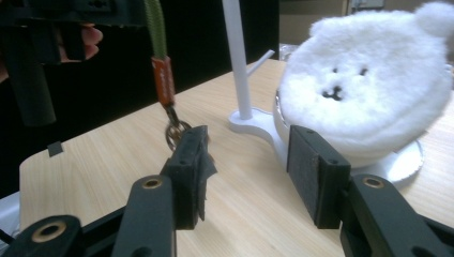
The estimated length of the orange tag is 3 cm.
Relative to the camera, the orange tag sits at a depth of 17 cm.
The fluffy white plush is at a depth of 19 cm.
